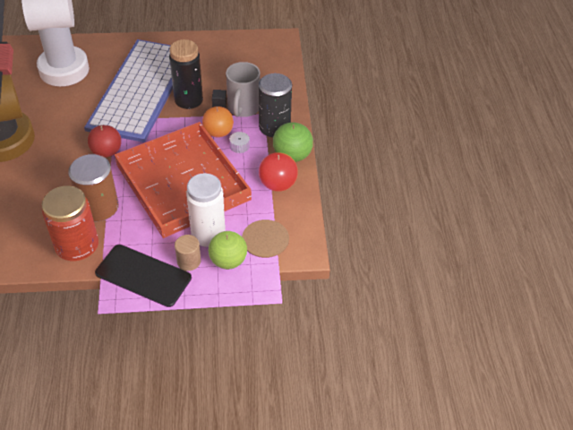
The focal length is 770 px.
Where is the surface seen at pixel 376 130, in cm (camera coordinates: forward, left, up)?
(263.1, -30.9, 29.1)

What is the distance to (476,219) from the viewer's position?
2383 millimetres

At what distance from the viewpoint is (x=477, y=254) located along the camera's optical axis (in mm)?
2296

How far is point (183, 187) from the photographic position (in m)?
1.480

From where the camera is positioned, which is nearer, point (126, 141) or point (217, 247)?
point (217, 247)

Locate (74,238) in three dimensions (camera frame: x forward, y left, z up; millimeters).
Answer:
(1315, 363, -41)

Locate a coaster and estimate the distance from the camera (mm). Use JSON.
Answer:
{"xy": [266, 238], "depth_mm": 1403}

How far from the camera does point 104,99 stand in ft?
5.316

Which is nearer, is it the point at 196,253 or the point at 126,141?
the point at 196,253

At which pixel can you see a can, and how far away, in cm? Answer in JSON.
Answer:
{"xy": [274, 103], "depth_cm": 150.0}

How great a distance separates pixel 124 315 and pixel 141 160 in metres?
0.740

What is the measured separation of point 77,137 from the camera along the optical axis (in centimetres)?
156.7

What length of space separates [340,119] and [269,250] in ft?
4.441

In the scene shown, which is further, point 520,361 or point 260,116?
point 520,361

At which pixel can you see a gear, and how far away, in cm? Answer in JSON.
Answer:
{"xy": [239, 142], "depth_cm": 153.5}

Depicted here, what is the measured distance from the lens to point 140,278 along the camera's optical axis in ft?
4.383

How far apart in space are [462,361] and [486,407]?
139 mm

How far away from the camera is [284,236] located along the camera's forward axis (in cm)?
140.8

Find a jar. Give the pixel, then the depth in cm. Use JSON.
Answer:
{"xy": [205, 207], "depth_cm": 130.1}

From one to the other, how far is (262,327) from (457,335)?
0.537m

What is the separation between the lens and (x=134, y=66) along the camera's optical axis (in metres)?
1.687
